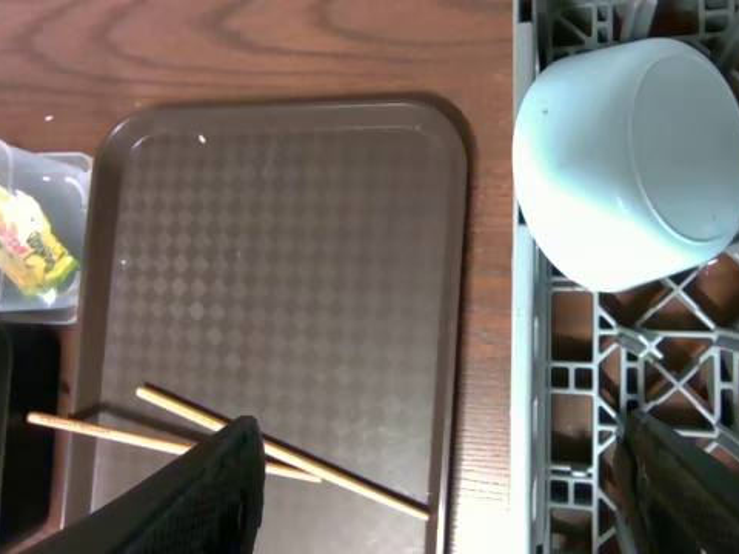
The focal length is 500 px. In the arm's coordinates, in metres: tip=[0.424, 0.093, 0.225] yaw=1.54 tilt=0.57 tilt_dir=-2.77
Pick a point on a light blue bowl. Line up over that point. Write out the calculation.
Light blue bowl: pixel (631, 154)
Spot straight below the gripper: (505, 380)
Gap right in the image ≈ 0.052 m
Gap up in the image ≈ 0.092 m
Image right, in the arm's axes = (cos(yaw), sin(yaw)) = (cos(1.54), sin(1.54)) = (0.031, 1.000)
Image up, in the arm's axes = (-sin(yaw), cos(yaw)) = (-1.000, 0.031)
Move = gap right · image right + gap up · image up = 0.052 · (0.031, 1.000) + 0.092 · (-1.000, 0.031) = (-0.090, 0.055) m
Target = tip + move = (0.424, 0.093) + (-0.090, 0.055) = (0.334, 0.148) m
Length of the move = √((-0.090)² + 0.055²) = 0.105 m
Already lined up (within 0.02 m)? 0.105 ≥ 0.02, so no
